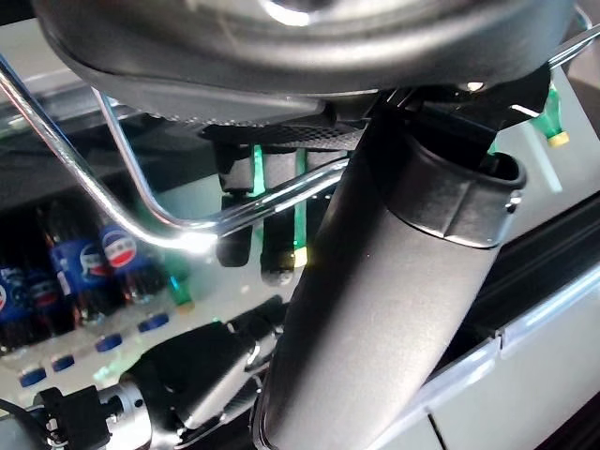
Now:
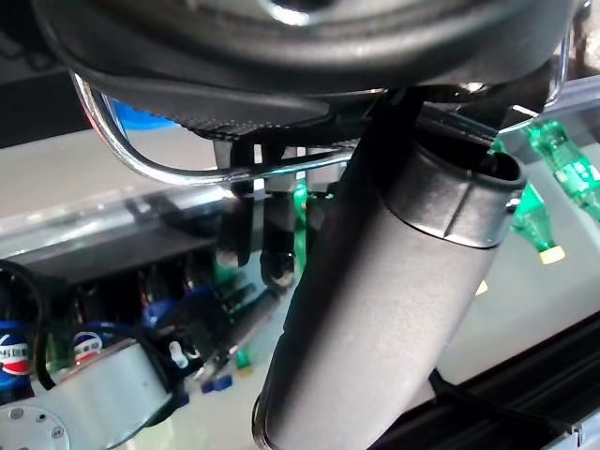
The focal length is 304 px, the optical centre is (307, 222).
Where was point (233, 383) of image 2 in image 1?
[170, 320]
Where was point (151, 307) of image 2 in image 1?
[59, 249]
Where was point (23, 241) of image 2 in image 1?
out of view
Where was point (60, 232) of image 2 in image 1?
out of view
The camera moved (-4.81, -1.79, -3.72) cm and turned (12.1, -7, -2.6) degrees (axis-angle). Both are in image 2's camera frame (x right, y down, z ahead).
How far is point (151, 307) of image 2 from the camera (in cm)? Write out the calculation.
In image 1: (59, 249)
Lens distortion: small
Corrected for the turn = (59, 249) rotated by (-12.1, 7, 2.6) degrees = (106, 301)
Disparity in x = 106 − 151 = -45 px
Pixels from centre = 106 − 307 = -201 px
Depth = (focal length × move right − pixels from centre × move ahead) / disparity = (304 × (-4.81) − (-201) × (-3.72)) / (-45) = (-1462.24 − 747.72) / (-45) = -2209.96 / (-45) = 49.1 cm
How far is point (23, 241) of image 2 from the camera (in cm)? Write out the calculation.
In image 1: out of view, so can't triangulate
Depth by eye ≈ 34.6 cm
